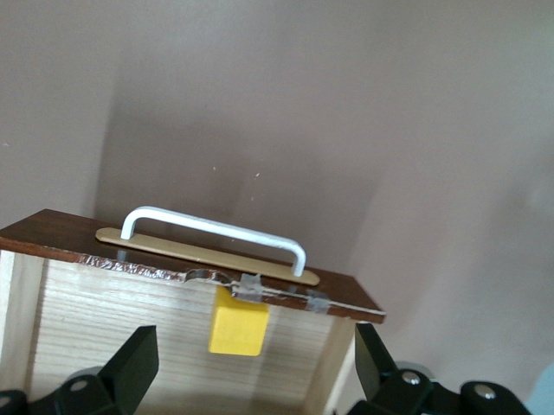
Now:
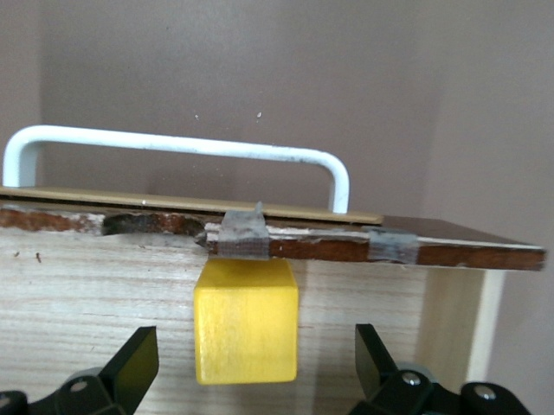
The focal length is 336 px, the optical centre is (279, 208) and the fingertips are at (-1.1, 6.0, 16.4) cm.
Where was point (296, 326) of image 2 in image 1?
[263, 331]
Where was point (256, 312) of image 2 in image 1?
[246, 322]
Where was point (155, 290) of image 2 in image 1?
[183, 294]
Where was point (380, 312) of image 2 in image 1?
[308, 322]
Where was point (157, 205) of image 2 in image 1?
[205, 262]
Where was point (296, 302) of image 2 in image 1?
[266, 319]
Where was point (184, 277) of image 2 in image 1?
[202, 289]
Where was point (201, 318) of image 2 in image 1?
[217, 321]
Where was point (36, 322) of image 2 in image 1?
[109, 303]
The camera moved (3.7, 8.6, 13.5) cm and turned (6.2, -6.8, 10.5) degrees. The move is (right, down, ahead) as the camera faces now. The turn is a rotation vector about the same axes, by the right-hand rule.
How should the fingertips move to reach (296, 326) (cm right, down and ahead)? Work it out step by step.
Match in image 1: (263, 331)
Lens distortion: small
Corrected for the turn = (263, 331) rotated by (-6.2, 6.8, -10.5) degrees = (330, 372)
Parallax in y = 372 - 326 = 46 px
Pixels from centre = 372 - 208 = 164 px
Depth = (focal length * move down - pixels from centre * move ahead) / parallax = (336 * 8.6 - 164 * 13.5) / 46 = (2889.6 - 2214) / 46 = 675.6 / 46 = 14.7 cm
Right of the camera = (x - centre x) * depth / focal length = (296 - 279) * 14.7 / 336 = 0.7 cm
Down from the camera = (y - centre y) * depth / focal length = (326 - 208) * 14.7 / 336 = 5.2 cm
Offset = (right, down, depth) - fingertips = (0.7, 5.2, 14.7) - (-1.1, 6.0, 16.4) = (1.8, -0.8, -1.7) cm
Between the fingers? yes
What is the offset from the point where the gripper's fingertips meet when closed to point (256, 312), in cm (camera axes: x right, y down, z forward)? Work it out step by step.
Match in image 1: (246, 322)
Lens distortion: small
Corrected for the turn = (246, 322) rotated by (-6.2, 6.8, -10.5) degrees = (311, 365)
Parallax in x = 311 - 256 = 55 px
Pixels from centre = 311 - 279 = 32 px
Depth = (focal length * move right - pixels from centre * move ahead) / parallax = (336 * 3.7 - 32 * 13.5) / 55 = (1243.2 - 432) / 55 = 811.2 / 55 = 14.7 cm
Right of the camera = (x - centre x) * depth / focal length = (256 - 279) * 14.7 / 336 = -1.0 cm
Down from the camera = (y - centre y) * depth / focal length = (312 - 208) * 14.7 / 336 = 4.5 cm
Offset = (right, down, depth) - fingertips = (-1.0, 4.5, 14.7) - (-1.1, 6.0, 16.4) = (0.1, -1.5, -1.7) cm
Between the fingers? maybe
